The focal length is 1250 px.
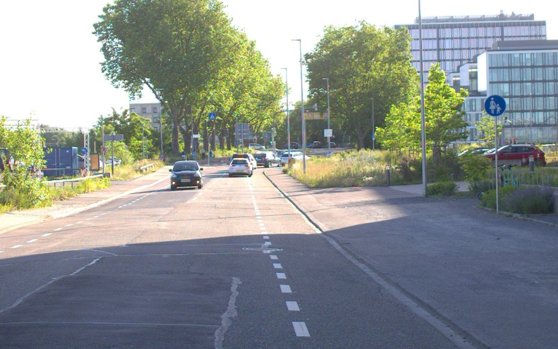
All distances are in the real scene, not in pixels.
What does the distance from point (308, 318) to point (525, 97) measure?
2223cm

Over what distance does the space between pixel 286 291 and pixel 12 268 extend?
19.9ft

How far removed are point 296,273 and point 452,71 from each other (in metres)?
51.5

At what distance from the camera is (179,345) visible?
1051 cm

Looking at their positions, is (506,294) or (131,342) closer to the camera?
(131,342)

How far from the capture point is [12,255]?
23.0m

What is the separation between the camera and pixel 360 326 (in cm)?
1241

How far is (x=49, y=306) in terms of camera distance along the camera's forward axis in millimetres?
13304

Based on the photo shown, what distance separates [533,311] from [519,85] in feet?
70.6

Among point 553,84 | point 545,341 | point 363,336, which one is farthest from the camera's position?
point 553,84

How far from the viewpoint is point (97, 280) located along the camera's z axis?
1619cm

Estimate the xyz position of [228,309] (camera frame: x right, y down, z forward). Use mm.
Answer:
(-537, 1428, 13325)

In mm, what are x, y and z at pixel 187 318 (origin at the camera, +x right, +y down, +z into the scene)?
(-901, 1406, 12199)

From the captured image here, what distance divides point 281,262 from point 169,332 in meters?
9.49

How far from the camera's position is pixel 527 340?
36.6 ft

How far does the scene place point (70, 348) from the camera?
33.5 ft

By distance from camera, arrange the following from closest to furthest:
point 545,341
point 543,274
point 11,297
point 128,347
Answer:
point 128,347, point 545,341, point 11,297, point 543,274

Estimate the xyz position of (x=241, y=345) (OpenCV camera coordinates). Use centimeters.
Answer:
(-32, 146, 1072)

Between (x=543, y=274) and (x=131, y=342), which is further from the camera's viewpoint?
(x=543, y=274)

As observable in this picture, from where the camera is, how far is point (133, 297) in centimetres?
1414

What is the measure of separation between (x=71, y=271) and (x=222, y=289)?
3237mm

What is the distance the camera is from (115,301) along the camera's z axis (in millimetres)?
13568

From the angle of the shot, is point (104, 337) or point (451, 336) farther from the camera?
point (451, 336)
